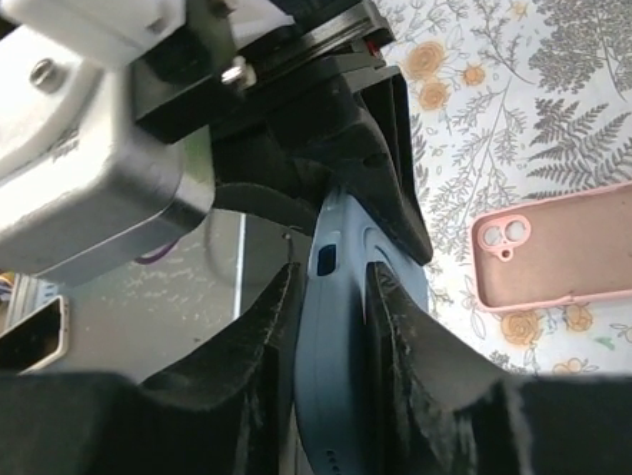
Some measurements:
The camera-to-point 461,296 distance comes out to 42.7 cm.
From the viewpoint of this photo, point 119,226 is 9.8 cm away.
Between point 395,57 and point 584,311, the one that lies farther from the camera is point 395,57.
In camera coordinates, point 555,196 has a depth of 39.1 cm.
